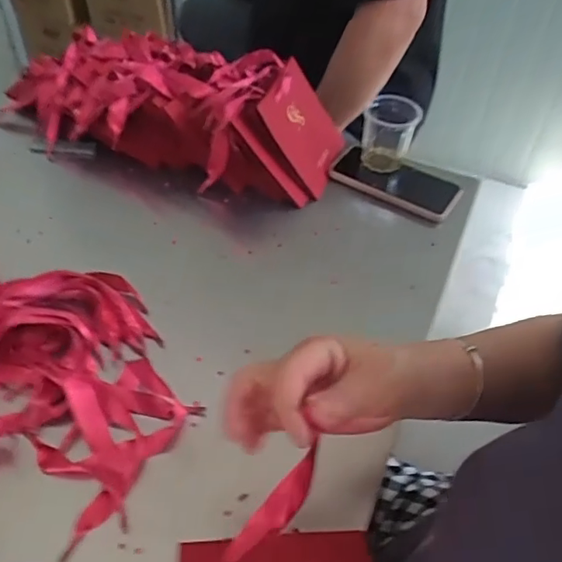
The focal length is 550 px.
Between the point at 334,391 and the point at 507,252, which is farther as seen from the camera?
the point at 507,252

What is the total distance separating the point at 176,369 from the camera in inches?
20.48

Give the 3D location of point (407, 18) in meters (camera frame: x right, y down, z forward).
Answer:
(0.210, -0.435, 0.907)

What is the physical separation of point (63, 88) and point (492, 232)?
5.322 feet

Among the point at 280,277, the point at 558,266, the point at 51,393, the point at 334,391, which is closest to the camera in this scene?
the point at 334,391

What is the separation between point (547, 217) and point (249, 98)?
1618mm

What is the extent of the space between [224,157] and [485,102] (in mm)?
1353

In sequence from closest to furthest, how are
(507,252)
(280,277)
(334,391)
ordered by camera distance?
(334,391) < (280,277) < (507,252)

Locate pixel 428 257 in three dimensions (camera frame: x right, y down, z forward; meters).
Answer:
(0.173, -0.028, 0.643)

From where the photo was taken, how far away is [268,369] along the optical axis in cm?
33.5

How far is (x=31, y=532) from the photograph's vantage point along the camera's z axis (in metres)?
0.457

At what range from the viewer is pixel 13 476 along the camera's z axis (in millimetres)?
469

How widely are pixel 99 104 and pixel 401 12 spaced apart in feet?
1.675

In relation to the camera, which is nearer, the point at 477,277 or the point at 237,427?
the point at 237,427

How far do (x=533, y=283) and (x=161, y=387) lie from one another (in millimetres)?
1518

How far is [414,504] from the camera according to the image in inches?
22.00

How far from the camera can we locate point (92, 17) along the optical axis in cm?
242.6

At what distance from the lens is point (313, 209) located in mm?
691

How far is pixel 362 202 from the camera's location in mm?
699

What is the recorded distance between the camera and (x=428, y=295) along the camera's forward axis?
59.9 cm

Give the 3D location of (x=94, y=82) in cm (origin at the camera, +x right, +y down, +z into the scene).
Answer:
(-24.7, -26.2, 72.5)

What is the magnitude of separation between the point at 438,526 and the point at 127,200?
56.1 cm

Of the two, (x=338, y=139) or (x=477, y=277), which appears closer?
(x=338, y=139)
